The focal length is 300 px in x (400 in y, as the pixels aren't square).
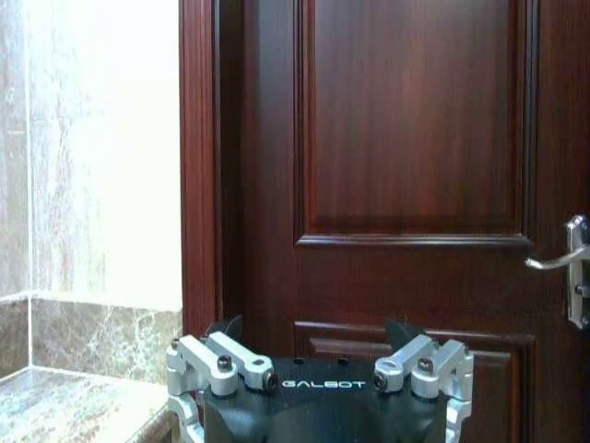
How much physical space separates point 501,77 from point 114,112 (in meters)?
0.779

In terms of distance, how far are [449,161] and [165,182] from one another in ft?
1.862

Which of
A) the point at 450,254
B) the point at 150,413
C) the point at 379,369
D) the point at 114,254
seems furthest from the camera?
the point at 114,254

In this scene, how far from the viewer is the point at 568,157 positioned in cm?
54.4

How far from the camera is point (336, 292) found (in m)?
0.637

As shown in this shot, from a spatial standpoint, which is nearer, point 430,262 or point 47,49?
point 430,262

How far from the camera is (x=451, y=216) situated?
588 millimetres

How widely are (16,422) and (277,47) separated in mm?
701

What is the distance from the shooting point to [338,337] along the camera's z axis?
638 millimetres

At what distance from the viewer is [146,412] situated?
53.0cm

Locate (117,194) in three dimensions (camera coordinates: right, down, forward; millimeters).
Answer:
(-385, -48, 635)

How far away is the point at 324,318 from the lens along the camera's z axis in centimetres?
64.3

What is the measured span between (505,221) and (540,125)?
0.478ft

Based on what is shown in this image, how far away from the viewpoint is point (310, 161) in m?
0.645

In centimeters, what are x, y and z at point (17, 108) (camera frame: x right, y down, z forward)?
(-62.7, -19.3, 66.8)

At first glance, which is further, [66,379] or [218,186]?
[66,379]

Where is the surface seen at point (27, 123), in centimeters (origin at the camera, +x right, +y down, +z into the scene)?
(-61.5, -17.1, 67.9)

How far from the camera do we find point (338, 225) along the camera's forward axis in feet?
2.081

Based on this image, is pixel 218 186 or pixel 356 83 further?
pixel 356 83

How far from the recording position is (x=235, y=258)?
63.3 centimetres

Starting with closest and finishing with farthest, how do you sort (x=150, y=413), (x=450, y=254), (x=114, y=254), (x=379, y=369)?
(x=379, y=369)
(x=150, y=413)
(x=450, y=254)
(x=114, y=254)

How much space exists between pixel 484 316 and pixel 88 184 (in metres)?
0.841

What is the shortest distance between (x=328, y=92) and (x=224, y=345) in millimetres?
557
